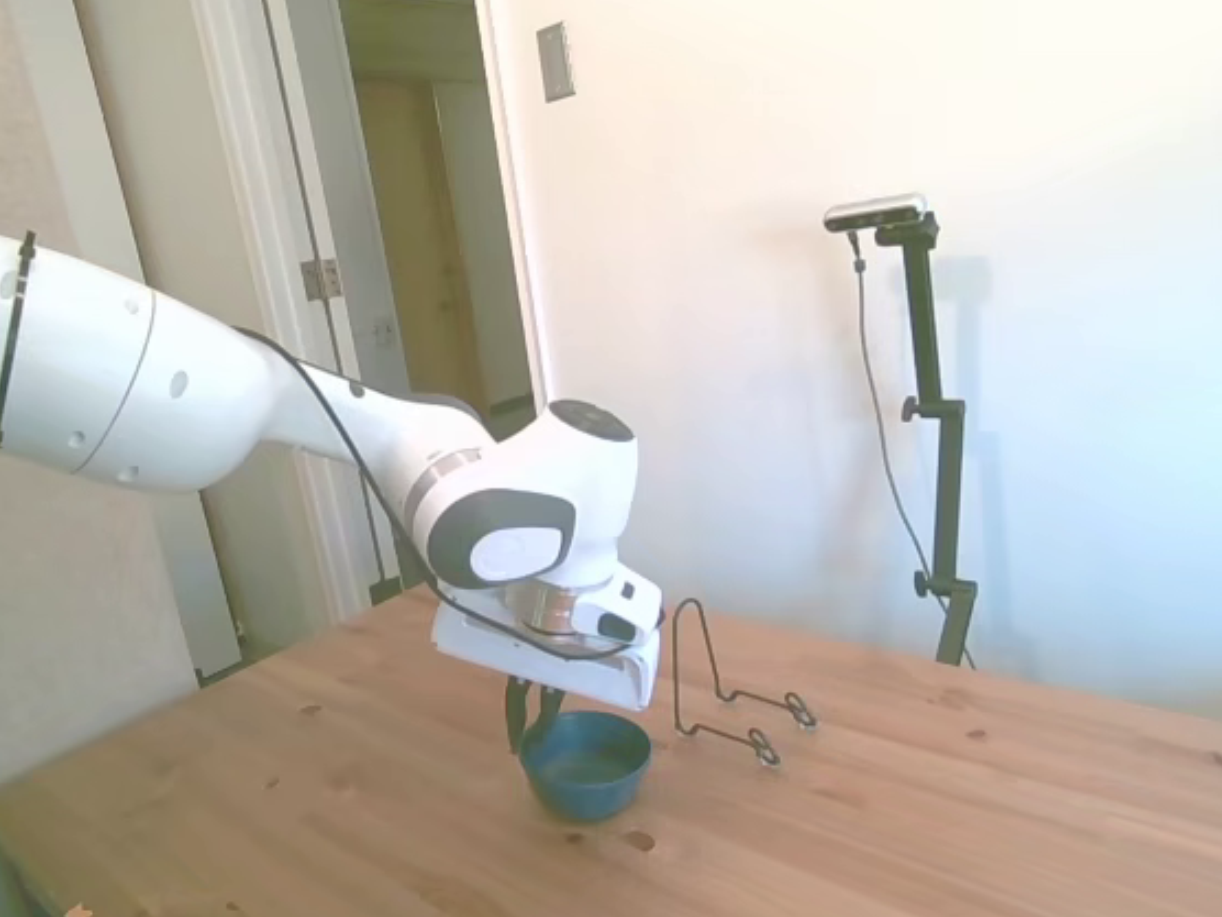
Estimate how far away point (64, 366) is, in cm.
41.2
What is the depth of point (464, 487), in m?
0.594
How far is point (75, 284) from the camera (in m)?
0.423
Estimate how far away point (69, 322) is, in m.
0.414
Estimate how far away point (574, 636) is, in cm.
71.8
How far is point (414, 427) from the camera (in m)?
0.661
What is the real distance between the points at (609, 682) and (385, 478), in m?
0.255
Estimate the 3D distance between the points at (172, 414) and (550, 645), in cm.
38.3
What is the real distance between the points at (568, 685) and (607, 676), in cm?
3.8
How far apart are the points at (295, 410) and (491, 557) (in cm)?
17.0
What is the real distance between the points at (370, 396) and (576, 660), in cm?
27.8
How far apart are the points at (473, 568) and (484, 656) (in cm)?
17.8
